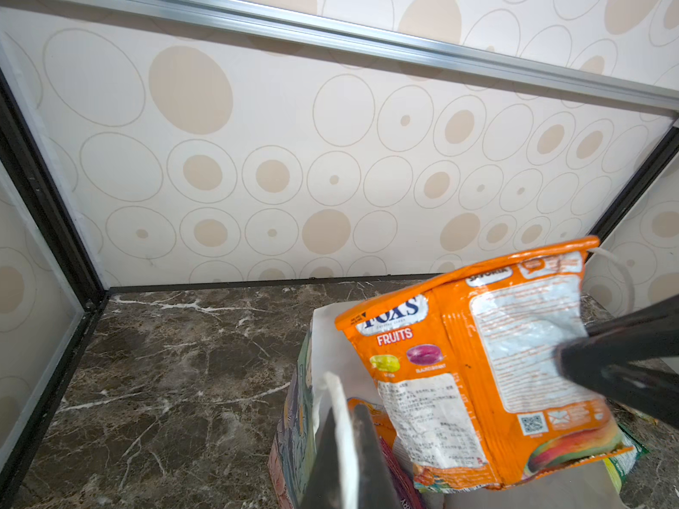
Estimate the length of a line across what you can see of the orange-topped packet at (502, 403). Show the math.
Actual size ≈ 11.9 cm
Edge pixels: (462, 268), (526, 480)
Apparent size = sqrt((526 - 462)^2 + (480 - 268)^2) = 221 px
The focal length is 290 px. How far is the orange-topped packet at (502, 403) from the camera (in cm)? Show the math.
Distance from the camera = focal length * actual size / apparent size = 290 * 11.9 / 221 = 15.6 cm
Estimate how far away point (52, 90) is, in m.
0.366
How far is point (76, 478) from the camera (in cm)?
32.9
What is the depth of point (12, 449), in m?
0.374
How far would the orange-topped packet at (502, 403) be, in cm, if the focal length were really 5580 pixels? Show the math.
Distance from the camera = focal length * actual size / apparent size = 5580 * 11.9 / 221 = 300.5 cm
